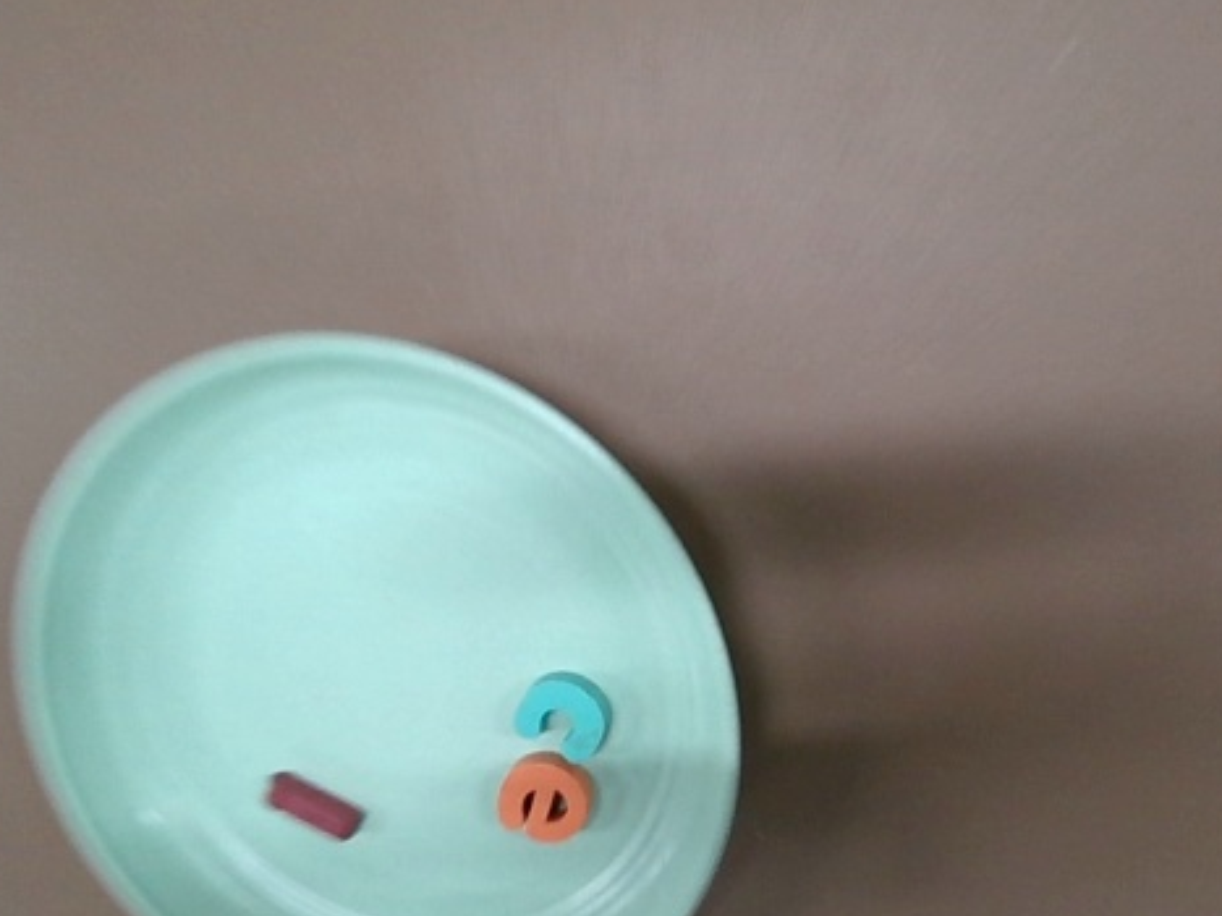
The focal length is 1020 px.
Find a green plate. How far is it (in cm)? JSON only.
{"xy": [315, 556], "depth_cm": 27.8}
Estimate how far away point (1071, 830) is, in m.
0.275
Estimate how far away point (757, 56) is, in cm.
23.4
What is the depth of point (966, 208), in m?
0.237
